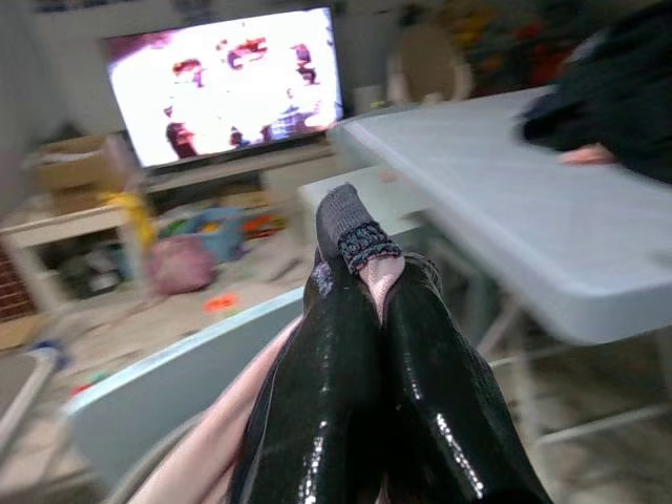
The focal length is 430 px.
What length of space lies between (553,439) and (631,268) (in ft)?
2.301

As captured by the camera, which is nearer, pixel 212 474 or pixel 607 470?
pixel 212 474

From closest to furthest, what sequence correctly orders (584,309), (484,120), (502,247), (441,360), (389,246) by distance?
(441,360)
(389,246)
(584,309)
(502,247)
(484,120)

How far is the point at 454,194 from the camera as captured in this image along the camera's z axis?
50.3 cm

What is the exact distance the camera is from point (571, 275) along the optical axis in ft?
1.098

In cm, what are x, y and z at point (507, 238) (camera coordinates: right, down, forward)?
(15.9, -1.2, 40.0)

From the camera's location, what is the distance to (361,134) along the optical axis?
0.875m

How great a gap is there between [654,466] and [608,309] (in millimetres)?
782

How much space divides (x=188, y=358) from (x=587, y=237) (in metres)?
0.417

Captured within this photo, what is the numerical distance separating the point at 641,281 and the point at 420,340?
34.2cm

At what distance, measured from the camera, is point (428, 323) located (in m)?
0.066

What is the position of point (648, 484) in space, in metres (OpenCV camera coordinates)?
(0.605, 0.455, 0.827)

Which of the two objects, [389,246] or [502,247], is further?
[502,247]

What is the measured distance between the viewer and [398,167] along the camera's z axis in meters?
0.659

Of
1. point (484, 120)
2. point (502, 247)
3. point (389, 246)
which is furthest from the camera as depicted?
point (484, 120)

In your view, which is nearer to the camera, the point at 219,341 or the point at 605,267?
the point at 605,267

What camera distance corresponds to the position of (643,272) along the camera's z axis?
330 millimetres

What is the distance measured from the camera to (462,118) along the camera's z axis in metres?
0.855

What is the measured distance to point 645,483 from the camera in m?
0.828

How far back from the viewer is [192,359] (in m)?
0.463

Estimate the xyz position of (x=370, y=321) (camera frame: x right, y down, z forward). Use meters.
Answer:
(0.005, 0.011, 0.069)

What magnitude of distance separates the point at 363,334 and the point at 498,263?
391mm
